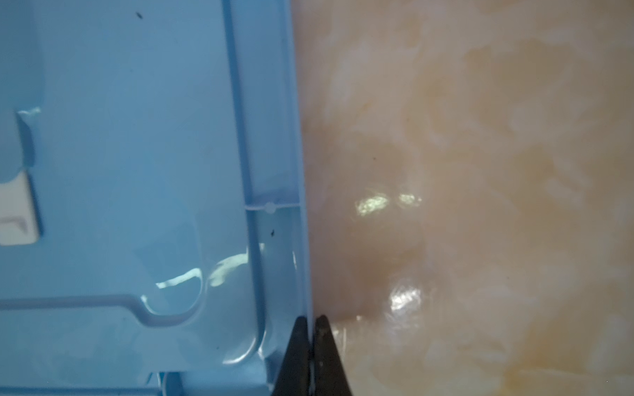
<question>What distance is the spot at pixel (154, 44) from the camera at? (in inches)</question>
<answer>Roughly 3.3 in.</answer>
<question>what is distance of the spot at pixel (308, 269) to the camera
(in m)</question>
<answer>It's 0.095 m away.</answer>
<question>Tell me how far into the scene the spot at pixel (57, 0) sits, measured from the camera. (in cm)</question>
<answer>The depth is 8.1 cm.</answer>
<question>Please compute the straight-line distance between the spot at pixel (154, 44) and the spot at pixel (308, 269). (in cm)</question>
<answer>Around 9.7 cm.</answer>
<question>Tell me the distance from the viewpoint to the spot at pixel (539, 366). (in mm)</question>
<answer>I'd say 102 mm.</answer>
